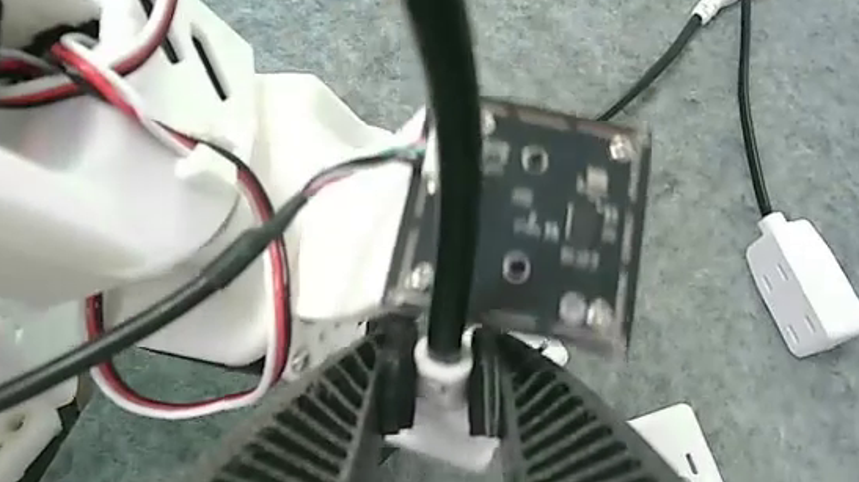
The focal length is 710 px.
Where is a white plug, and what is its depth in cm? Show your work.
Pixel: (806, 289)
Edge pixels: (766, 215), (836, 346)
Size in the image = √((836 − 766)² + (346 − 215)²) = 149 px
Real size ≈ 5.6 cm
Depth = focal length × real size / size in the image = 710 × 5.6 / 149 = 26.7 cm
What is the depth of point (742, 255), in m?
0.302
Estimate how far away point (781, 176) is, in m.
0.321
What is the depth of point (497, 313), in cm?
12.9
